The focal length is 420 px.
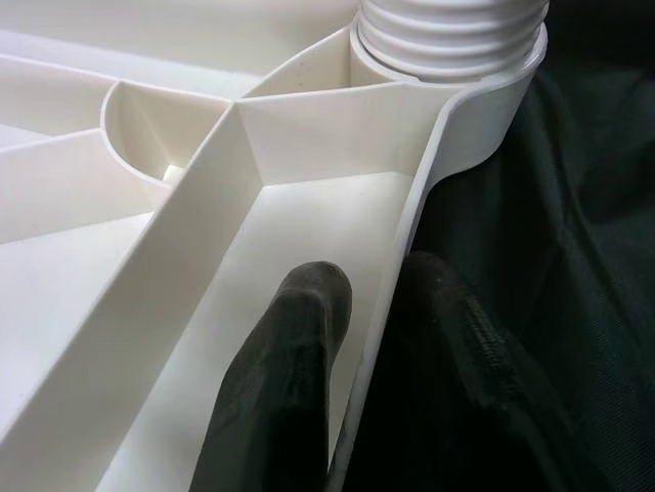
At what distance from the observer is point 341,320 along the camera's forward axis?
3.29 inches

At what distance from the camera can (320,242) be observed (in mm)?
137

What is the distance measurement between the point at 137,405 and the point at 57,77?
114mm

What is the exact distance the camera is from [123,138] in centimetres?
12.9

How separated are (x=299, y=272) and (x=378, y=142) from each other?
0.173 ft

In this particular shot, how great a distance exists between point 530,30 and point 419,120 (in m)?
0.034

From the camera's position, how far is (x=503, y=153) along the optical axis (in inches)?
5.10

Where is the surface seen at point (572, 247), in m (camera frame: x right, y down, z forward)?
(0.064, 0.001, 0.108)

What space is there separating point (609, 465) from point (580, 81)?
0.119 metres

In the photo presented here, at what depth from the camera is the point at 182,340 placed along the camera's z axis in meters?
0.122

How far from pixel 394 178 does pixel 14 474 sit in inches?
4.78

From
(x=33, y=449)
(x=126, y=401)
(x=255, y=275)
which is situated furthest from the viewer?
(x=255, y=275)

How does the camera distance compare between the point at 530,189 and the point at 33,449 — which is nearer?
the point at 33,449

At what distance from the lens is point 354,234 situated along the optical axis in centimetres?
13.7

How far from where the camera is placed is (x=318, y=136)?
0.400 feet

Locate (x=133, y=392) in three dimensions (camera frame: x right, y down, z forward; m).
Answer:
(-0.052, 0.039, 0.109)

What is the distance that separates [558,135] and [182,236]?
0.391 ft

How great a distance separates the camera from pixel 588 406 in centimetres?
8.9

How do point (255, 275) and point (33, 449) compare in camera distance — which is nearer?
point (33, 449)

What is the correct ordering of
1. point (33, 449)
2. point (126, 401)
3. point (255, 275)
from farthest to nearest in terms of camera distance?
1. point (255, 275)
2. point (126, 401)
3. point (33, 449)

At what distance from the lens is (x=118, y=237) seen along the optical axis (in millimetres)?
143

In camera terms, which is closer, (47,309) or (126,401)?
(126,401)

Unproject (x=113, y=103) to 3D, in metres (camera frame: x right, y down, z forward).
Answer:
(-0.068, -0.044, 0.127)
